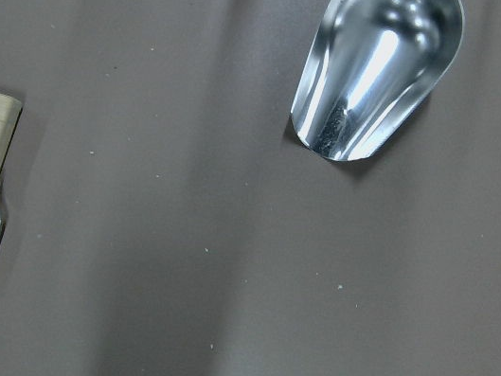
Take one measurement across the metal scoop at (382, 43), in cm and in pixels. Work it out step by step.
Actual size ~ 9.5 cm
Edge pixels: (329, 4), (436, 83)
Size in pixels = sqrt((436 - 329)**2 + (83 - 4)**2) = 133 px
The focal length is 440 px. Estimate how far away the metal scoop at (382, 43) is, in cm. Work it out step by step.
Depth = focal length * actual size / size in pixels = 440 * 9.5 / 133 = 31.4 cm
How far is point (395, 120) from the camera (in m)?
0.316
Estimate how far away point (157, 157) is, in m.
0.345
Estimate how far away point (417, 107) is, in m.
0.343
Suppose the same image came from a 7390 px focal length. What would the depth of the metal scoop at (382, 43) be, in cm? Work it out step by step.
Depth = focal length * actual size / size in pixels = 7390 * 9.5 / 133 = 527.9 cm
